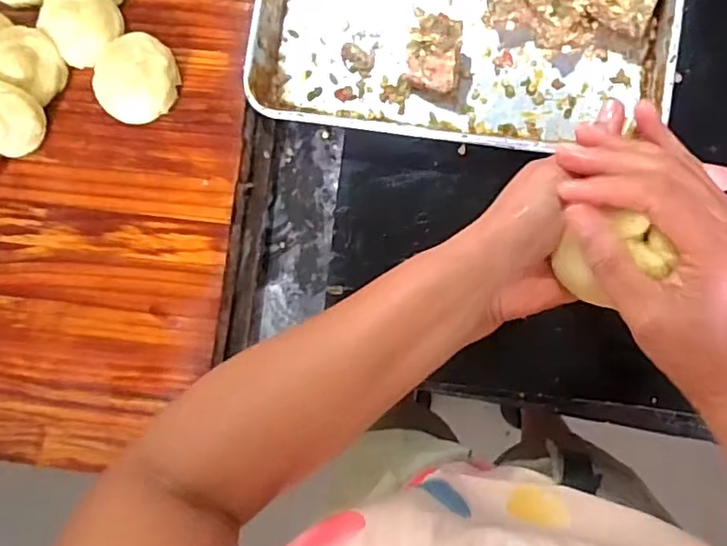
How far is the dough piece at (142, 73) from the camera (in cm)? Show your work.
Endpoints: (136, 31), (136, 125)
True span ~ 9.1 cm
Span in the image = 125 - 31 = 94 px
Focal length ~ 610 px
Distance from the camera = focal length * true span / span in the image = 610 * 9.1 / 94 = 59.1 cm
